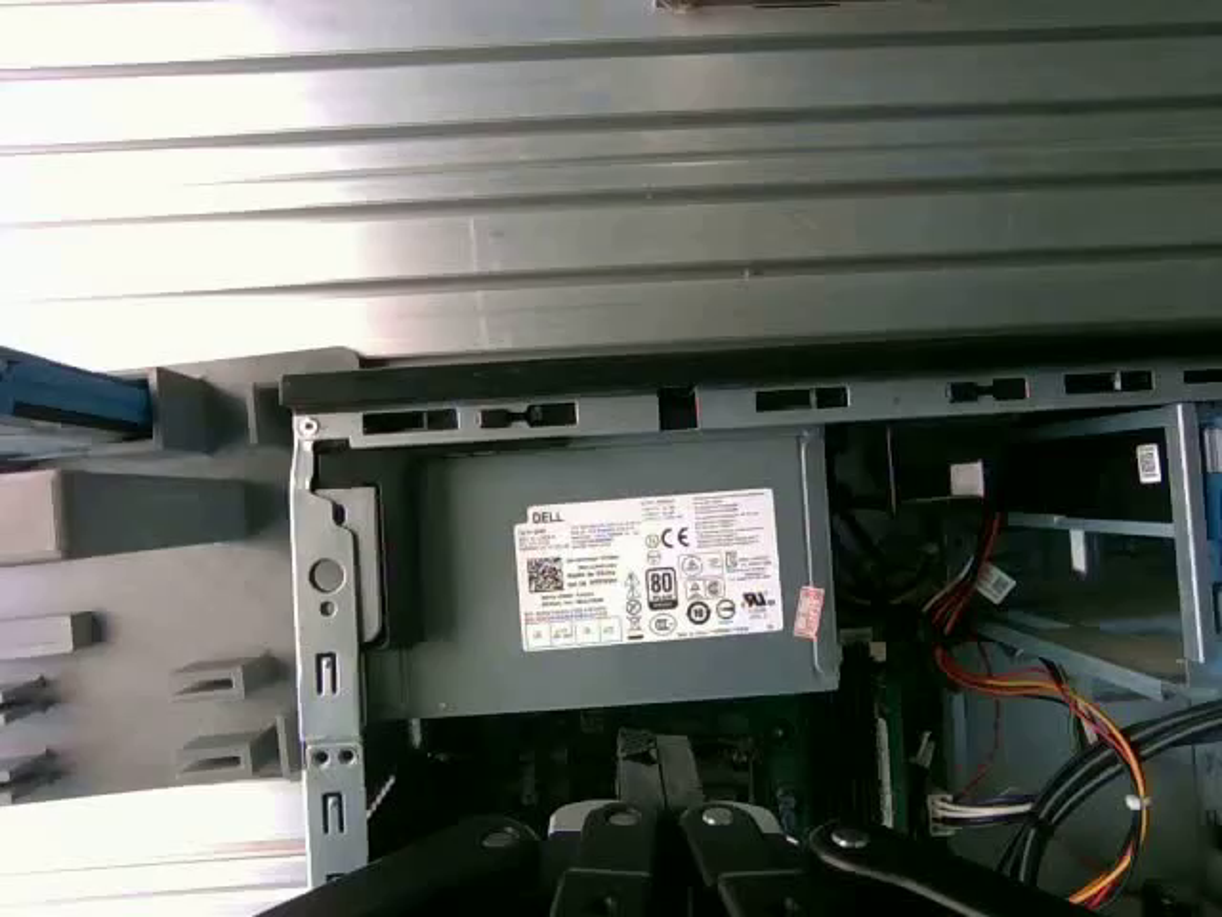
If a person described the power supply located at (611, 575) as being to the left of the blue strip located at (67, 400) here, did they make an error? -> yes
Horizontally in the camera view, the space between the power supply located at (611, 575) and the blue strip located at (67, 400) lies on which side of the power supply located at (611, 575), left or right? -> left
